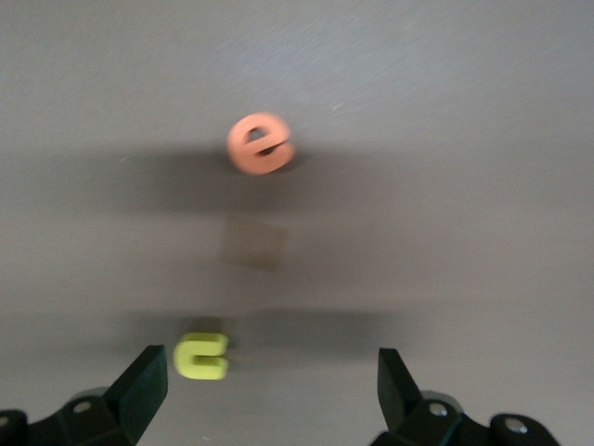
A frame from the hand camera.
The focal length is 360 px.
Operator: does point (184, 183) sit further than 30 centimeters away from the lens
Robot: No.
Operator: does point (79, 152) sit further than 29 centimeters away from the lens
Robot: No.
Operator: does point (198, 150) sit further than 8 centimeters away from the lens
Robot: Yes.
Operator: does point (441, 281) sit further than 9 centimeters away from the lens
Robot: Yes.
